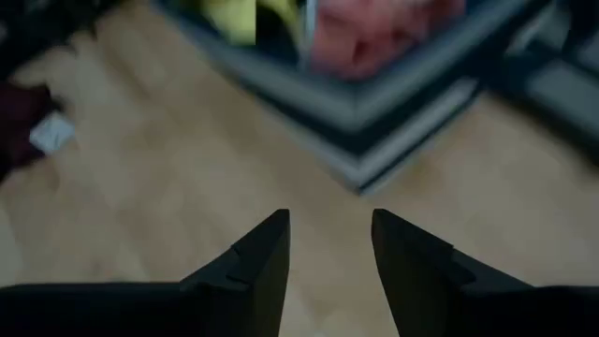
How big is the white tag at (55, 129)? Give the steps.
Actual size ≈ 5.7 cm
Edges: (37, 147), (66, 119)
Size in the image = √((66 - 37)² + (147 - 119)²) = 40 px
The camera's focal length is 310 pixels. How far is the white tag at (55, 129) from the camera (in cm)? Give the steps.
Distance from the camera = focal length · actual size / size in the image = 310 · 5.7 / 40 = 44.2 cm
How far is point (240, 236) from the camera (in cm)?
36.5
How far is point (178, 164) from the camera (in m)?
0.419
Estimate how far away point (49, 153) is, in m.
0.463
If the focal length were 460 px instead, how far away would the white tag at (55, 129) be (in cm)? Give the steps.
Distance from the camera = focal length · actual size / size in the image = 460 · 5.7 / 40 = 65.5 cm
